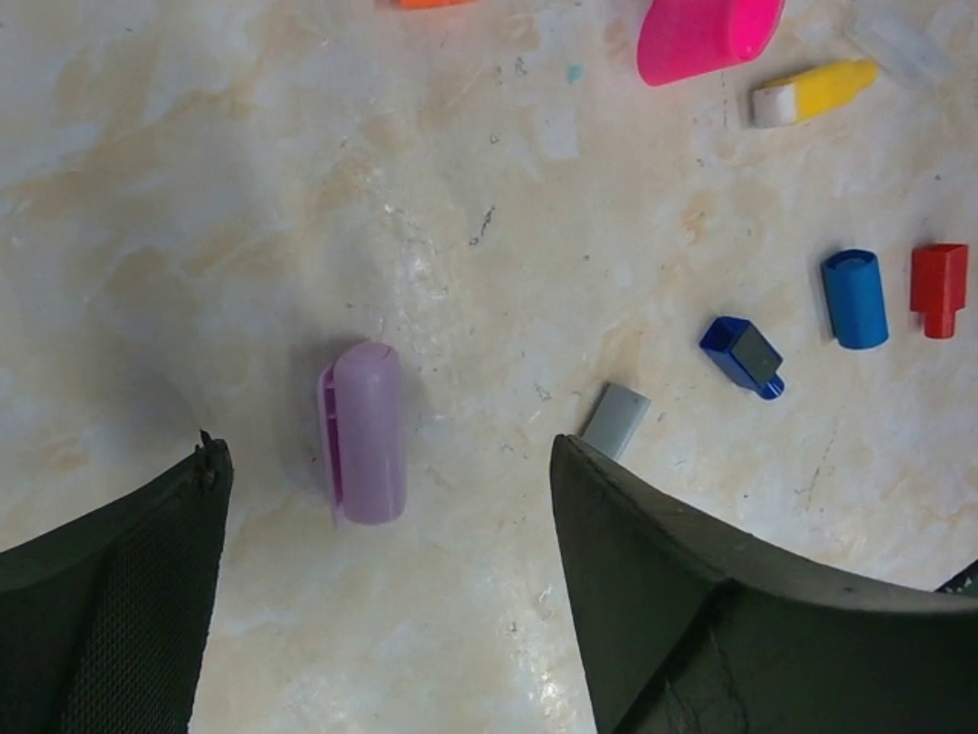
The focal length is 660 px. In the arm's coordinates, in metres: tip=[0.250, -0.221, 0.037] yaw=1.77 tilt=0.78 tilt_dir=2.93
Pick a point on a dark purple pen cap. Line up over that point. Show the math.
Dark purple pen cap: pixel (359, 383)
Where the gripper would land: (389, 447)
Gap right in the image ≈ -0.007 m
Gap up in the image ≈ 0.015 m
Image right, in the arm's axes = (cos(yaw), sin(yaw)) = (cos(1.77), sin(1.77)) = (-0.198, 0.980)
Image up, in the arm's axes = (-sin(yaw), cos(yaw)) = (-0.980, -0.198)
Move = gap right × image right + gap up × image up = -0.007 × (-0.198, 0.980) + 0.015 × (-0.980, -0.198) = (-0.013, -0.010) m
Target = tip + move = (0.250, -0.221) + (-0.013, -0.010) = (0.237, -0.231) m
Distance to move = √((-0.013)² + (-0.010)²) = 0.016 m
Lined up before moving (within 0.02 m)? 0.016 < 0.02, so yes
